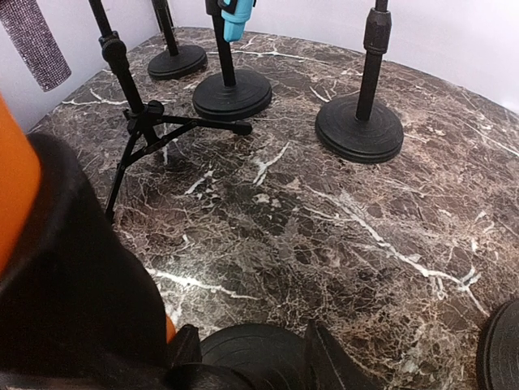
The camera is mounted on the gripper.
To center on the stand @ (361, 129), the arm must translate right.
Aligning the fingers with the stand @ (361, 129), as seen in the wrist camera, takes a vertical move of 30 mm up.
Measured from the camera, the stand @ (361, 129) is 286 mm away.
